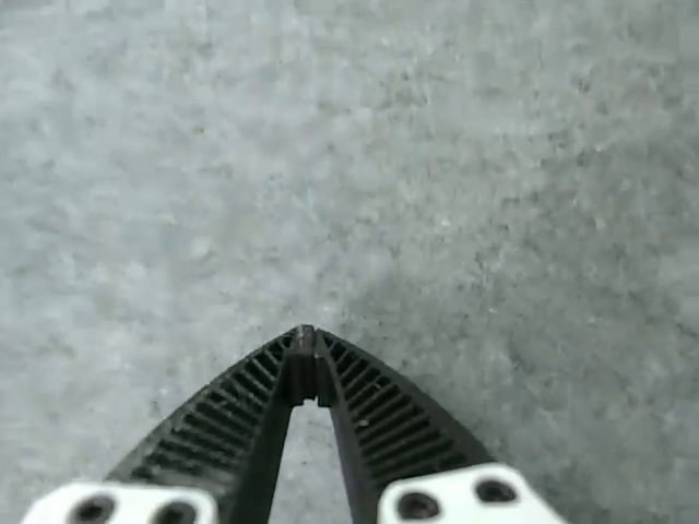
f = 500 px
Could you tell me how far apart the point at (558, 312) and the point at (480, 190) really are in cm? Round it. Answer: 4 cm
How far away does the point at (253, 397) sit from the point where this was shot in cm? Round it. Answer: 10 cm
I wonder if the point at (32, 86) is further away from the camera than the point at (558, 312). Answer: yes
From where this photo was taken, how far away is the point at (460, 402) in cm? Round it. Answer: 14 cm
